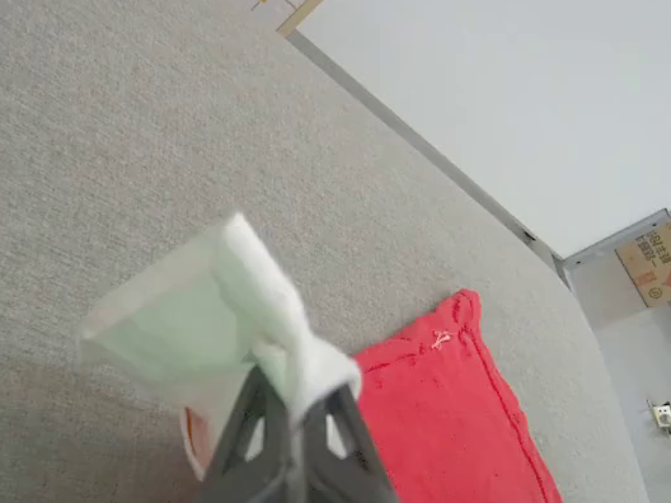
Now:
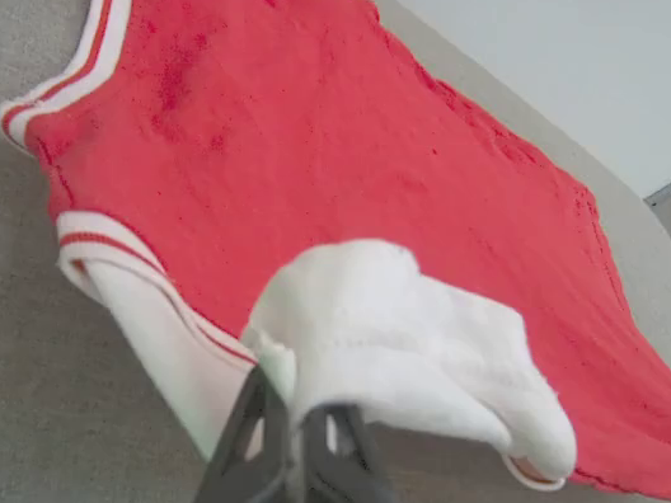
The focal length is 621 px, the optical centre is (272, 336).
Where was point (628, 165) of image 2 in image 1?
[557, 224]
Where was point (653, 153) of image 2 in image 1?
[582, 213]
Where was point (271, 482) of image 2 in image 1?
on the gripper
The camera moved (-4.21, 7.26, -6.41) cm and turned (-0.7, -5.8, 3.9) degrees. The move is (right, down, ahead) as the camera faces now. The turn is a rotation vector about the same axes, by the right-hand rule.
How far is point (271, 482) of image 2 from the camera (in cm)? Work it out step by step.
In image 1: it moves with the camera, so can't triangulate
Depth by eye ~ 8.0 cm
